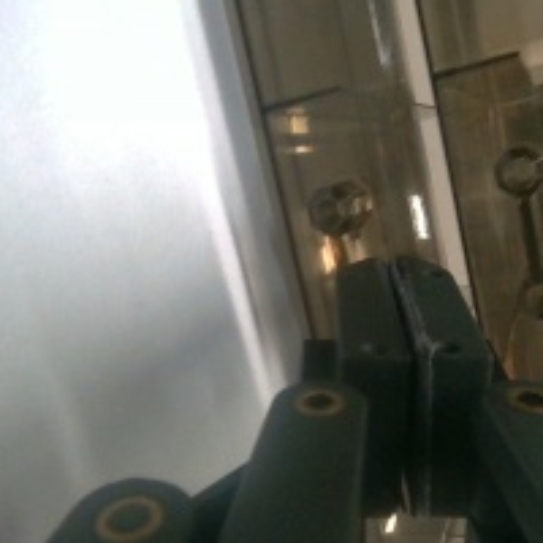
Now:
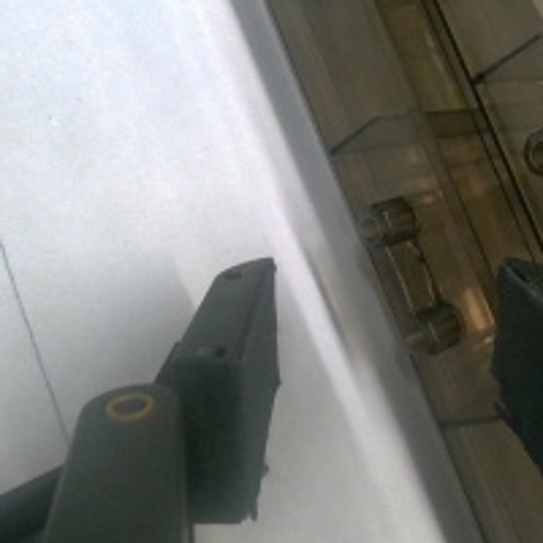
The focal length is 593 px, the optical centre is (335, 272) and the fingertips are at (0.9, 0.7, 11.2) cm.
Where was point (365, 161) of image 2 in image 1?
[310, 129]
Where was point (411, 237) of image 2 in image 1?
[354, 229]
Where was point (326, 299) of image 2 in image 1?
[246, 279]
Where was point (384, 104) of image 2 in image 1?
[346, 77]
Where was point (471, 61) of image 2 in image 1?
[442, 53]
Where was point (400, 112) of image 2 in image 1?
[362, 90]
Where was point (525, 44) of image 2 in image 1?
[505, 56]
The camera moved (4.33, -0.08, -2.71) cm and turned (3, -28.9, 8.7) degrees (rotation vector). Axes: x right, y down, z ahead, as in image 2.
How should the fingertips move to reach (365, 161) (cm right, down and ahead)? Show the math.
Match in image 1: (310, 129)
Lens distortion: small
With the camera's turn undone = (310, 129) rotated by (-3, 28.9, -8.7) degrees = (605, 130)
Shift in x = 605 - 365 = 240 px
Pixels from centre = 605 - 335 = 270 px
Depth = (focal length * move right - pixels from centre * move ahead) / shift = (593 * 4.33 - 270 * (-2.71)) / 240 = (2567.69 - (-731.7)) / 240 = 3299.39 / 240 = 13.7 cm
Right of the camera = (x - centre x) * depth / focal length = (365 - 335) * 13.7 / 593 = 0.7 cm
Down from the camera = (y - centre y) * depth / focal length = (161 - 272) * 13.7 / 593 = -2.6 cm
Offset = (right, down, depth) - fingertips = (0.7, -2.6, 13.7) - (0.9, 0.7, 11.2) = (-0.2, -3.3, 2.5) cm
If I closed now, would that point be between the fingertips? no
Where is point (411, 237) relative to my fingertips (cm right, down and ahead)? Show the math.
Match in image 1: (354, 229)
Lens distortion: small
With the camera's turn undone = (354, 229) rotated by (-3, 28.9, -8.7) degrees = (680, 228)
Shift in x = 680 - 411 = 269 px
Pixels from centre = 680 - 335 = 345 px
Depth = (focal length * move right - pixels from centre * move ahead) / shift = (593 * 4.33 - 345 * (-2.71)) / 269 = (2567.69 - (-934.95)) / 269 = 3502.64 / 269 = 13.0 cm
Right of the camera = (x - centre x) * depth / focal length = (411 - 335) * 13.0 / 593 = 1.7 cm
Down from the camera = (y - centre y) * depth / focal length = (237 - 272) * 13.0 / 593 = -0.8 cm
Offset = (right, down, depth) - fingertips = (1.7, -0.8, 13.0) - (0.9, 0.7, 11.2) = (0.8, -1.5, 1.8) cm
If I closed now, would that point be between the fingertips? no
